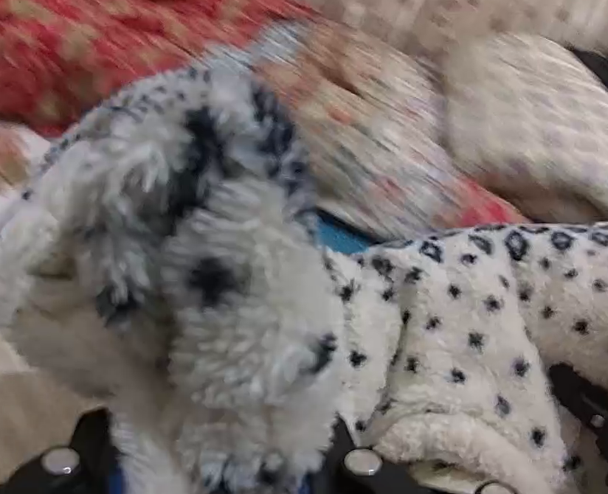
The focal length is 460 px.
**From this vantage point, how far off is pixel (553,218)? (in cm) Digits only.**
75

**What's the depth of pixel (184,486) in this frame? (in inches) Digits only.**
3

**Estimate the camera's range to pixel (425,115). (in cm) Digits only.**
86

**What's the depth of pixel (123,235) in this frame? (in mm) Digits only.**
73

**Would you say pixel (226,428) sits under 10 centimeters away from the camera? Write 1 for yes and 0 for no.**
1

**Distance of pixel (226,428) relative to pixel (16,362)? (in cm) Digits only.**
28

